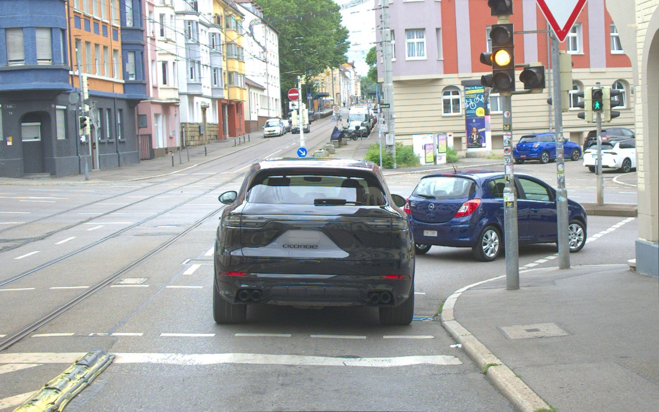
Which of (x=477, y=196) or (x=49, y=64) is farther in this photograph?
(x=49, y=64)

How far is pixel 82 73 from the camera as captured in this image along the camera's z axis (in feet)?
201

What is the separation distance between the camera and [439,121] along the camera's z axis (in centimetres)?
6801

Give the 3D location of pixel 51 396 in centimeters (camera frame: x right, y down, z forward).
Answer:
(-183, 129, 782)

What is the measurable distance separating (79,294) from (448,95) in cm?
5493

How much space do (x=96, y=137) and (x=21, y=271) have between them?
129 feet

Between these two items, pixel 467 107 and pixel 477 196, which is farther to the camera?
pixel 467 107

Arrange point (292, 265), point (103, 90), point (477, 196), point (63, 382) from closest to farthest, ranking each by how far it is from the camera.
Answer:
1. point (63, 382)
2. point (292, 265)
3. point (477, 196)
4. point (103, 90)

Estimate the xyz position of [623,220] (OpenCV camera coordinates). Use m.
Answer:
(6.97, 0.44, 27.70)

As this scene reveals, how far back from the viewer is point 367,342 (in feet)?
35.6

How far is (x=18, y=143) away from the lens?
5627 cm

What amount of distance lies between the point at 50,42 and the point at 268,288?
47313 millimetres

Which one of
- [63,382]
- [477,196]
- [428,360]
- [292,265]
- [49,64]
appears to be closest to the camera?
[63,382]

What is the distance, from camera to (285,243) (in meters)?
10.4

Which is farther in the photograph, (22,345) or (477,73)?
(477,73)

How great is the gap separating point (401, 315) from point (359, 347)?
0.49 meters

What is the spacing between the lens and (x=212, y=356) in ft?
32.5

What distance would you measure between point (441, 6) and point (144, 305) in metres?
55.8

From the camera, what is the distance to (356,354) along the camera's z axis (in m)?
10.2

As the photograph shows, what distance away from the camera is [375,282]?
10589mm

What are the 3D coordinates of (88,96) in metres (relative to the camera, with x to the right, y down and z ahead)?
(-11.50, -5.04, 56.50)

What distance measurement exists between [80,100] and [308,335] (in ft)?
156

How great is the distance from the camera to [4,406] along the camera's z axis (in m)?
7.81
